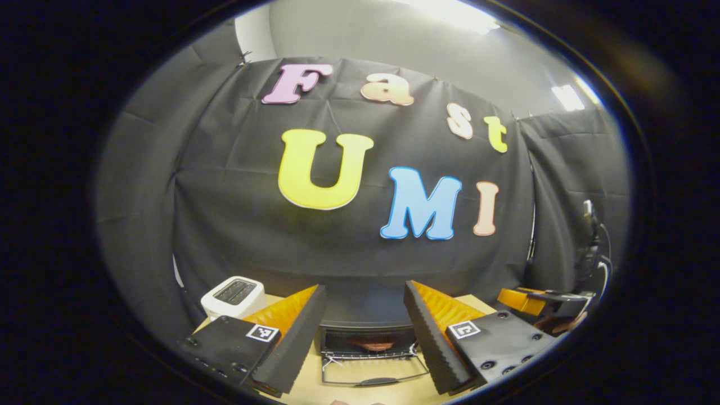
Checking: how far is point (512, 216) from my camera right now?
80.0 cm
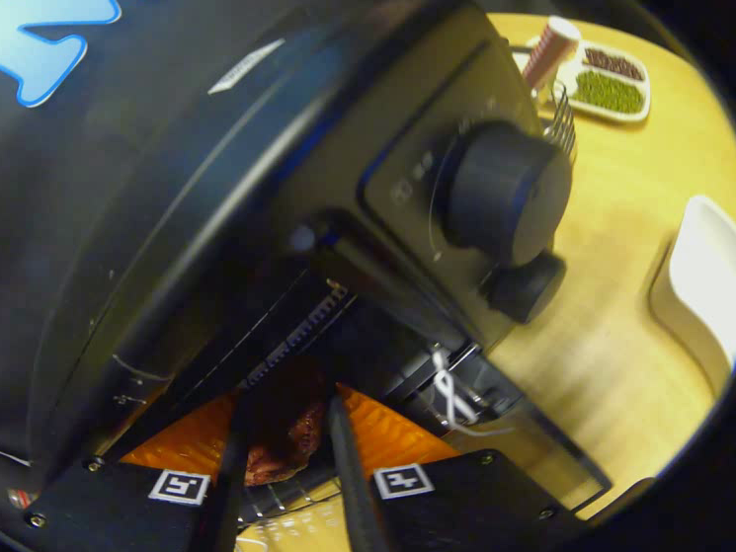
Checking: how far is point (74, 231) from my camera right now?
25.1 cm
